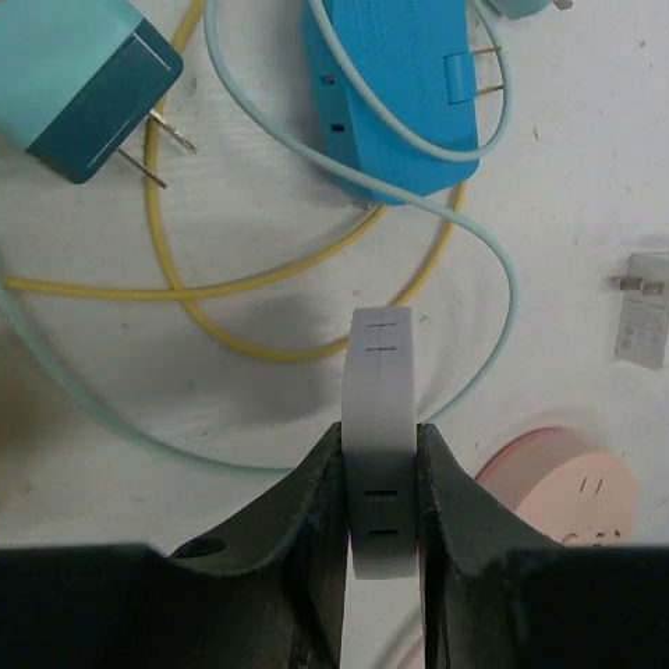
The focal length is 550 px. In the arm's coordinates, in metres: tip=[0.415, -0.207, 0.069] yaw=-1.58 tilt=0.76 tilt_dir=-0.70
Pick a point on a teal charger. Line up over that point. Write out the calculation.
Teal charger: pixel (67, 77)
Spot straight below the gripper: (308, 367)
Error right in the picture ≈ -0.063 m
Error up in the picture ≈ 0.086 m
Picture right, in the arm's axes = (cos(yaw), sin(yaw)) = (cos(-1.58), sin(-1.58)) = (-0.009, -1.000)
Picture up, in the arm's axes = (-sin(yaw), cos(yaw)) = (1.000, -0.009)
Move = error right × picture right + error up × picture up = -0.063 × (-0.009, -1.000) + 0.086 × (1.000, -0.009) = (0.087, 0.062) m
New position = tip + move = (0.415, -0.207) + (0.087, 0.062) = (0.502, -0.145) m
Length of the move = √(0.087² + 0.062²) = 0.107 m
Lined up before moving (within 0.02 m)? 0.107 ≥ 0.02, so no
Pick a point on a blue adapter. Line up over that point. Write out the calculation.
Blue adapter: pixel (396, 98)
Spot straight below the gripper: (308, 367)
Error right in the picture ≈ 0.020 m
Error up in the picture ≈ 0.089 m
Picture right, in the arm's axes = (cos(yaw), sin(yaw)) = (cos(-1.58), sin(-1.58)) = (-0.009, -1.000)
Picture up, in the arm's axes = (-sin(yaw), cos(yaw)) = (1.000, -0.009)
Move = error right × picture right + error up × picture up = 0.020 × (-0.009, -1.000) + 0.089 × (1.000, -0.009) = (0.089, -0.021) m
New position = tip + move = (0.415, -0.207) + (0.089, -0.021) = (0.504, -0.228) m
Length of the move = √(0.089² + (-0.021)²) = 0.091 m
Lined up before moving (within 0.02 m)? 0.091 ≥ 0.02, so no
